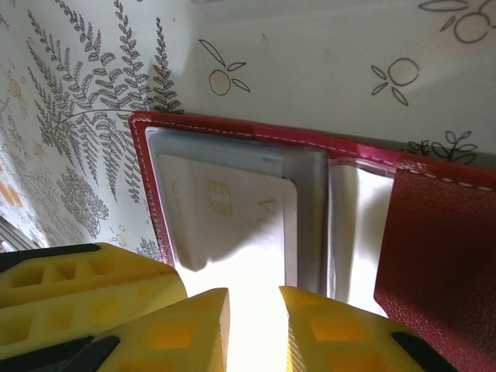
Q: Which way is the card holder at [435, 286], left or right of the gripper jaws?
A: Pretty sure it's right.
